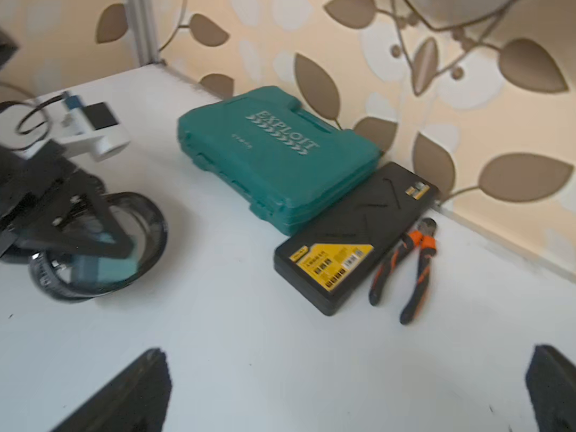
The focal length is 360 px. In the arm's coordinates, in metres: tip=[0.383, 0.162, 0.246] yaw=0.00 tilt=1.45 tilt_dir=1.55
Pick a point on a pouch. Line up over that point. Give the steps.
Pouch: pixel (149, 235)
Where the gripper would land: below the image
Error right in the image ≈ -0.172 m
Error up in the image ≈ 0.209 m
Image right, in the arm's axes = (cos(yaw), sin(yaw)) = (cos(0.00), sin(0.00)) = (1.000, 0.000)
Image up, in the arm's axes = (-sin(yaw), cos(yaw)) = (0.000, 1.000)
Move = error right × image right + error up × image up = -0.172 × (1.000, 0.000) + 0.209 × (0.000, 1.000) = (-0.172, 0.209) m
Target = tip + move = (0.383, 0.162) + (-0.172, 0.209) = (0.211, 0.371) m
Length of the move = √((-0.172)² + 0.209²) = 0.271 m
Lined up to begin with (within 0.02 m)? 0.271 ≥ 0.02, so no
